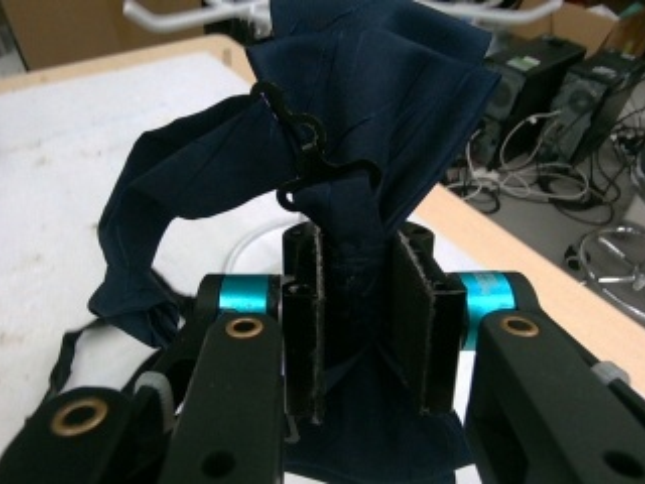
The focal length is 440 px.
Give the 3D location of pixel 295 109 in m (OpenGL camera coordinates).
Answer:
(-0.006, 0.030, -0.098)

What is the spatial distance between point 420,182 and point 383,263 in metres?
0.02

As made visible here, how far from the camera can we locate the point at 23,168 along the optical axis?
42.3cm

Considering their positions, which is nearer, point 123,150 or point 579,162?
point 123,150

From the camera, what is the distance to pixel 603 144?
66.81 inches

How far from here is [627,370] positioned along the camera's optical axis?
322 mm

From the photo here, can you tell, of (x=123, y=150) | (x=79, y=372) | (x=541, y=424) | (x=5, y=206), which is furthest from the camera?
(x=123, y=150)

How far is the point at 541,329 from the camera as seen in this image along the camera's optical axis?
0.222ft

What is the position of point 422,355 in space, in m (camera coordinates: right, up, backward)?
(0.018, -0.020, -0.079)

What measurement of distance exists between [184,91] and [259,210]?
0.25 m

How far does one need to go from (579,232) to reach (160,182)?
153.9 centimetres

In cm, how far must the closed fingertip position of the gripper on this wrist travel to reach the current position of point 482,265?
31.1

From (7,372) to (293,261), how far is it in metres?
0.28

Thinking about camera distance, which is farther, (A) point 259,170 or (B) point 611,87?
(B) point 611,87

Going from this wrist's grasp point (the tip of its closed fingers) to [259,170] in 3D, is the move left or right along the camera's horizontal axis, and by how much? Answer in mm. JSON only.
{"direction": "left", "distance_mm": 19}

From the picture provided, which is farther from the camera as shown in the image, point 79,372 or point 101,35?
point 101,35

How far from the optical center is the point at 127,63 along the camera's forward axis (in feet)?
2.07

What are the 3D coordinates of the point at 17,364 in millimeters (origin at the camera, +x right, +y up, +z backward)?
(-200, -80, -278)

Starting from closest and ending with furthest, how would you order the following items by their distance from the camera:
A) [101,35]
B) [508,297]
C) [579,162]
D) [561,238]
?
1. [508,297]
2. [561,238]
3. [579,162]
4. [101,35]

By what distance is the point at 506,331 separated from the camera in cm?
6.7

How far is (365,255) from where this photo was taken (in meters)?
0.09

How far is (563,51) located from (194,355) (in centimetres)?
175.5

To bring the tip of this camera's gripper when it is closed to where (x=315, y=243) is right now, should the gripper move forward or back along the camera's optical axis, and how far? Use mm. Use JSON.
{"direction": "back", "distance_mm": 22}

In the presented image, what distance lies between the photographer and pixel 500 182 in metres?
1.53

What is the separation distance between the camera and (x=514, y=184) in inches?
60.40

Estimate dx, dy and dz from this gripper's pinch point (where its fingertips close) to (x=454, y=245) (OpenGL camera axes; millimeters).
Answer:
(116, 4, -295)

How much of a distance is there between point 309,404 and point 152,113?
508mm
